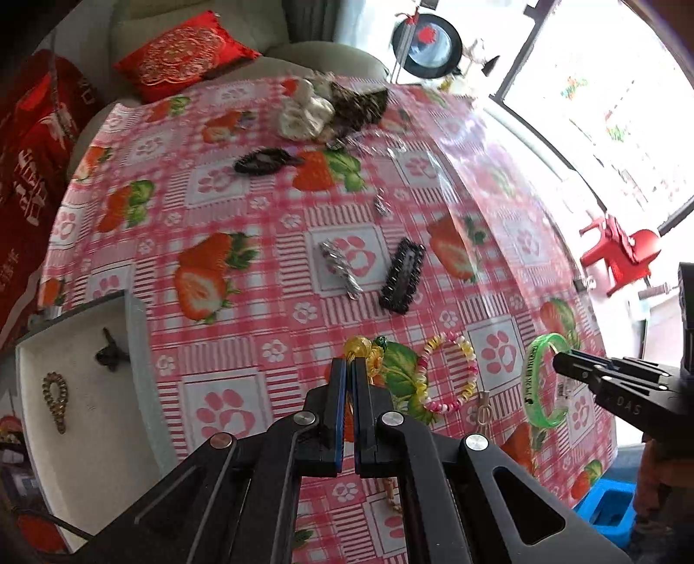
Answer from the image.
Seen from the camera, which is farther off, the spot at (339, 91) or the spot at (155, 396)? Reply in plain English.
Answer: The spot at (339, 91) is deeper.
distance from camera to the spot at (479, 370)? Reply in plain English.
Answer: Looks like 22.5 cm.
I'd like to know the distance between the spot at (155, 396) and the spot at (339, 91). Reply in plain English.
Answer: Somewhere around 41.4 cm.
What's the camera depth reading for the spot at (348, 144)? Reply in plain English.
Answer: Around 30.7 cm.
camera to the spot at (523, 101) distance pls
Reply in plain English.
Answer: Roughly 144.3 cm.
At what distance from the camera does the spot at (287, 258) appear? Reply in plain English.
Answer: Maybe 23.5 cm.
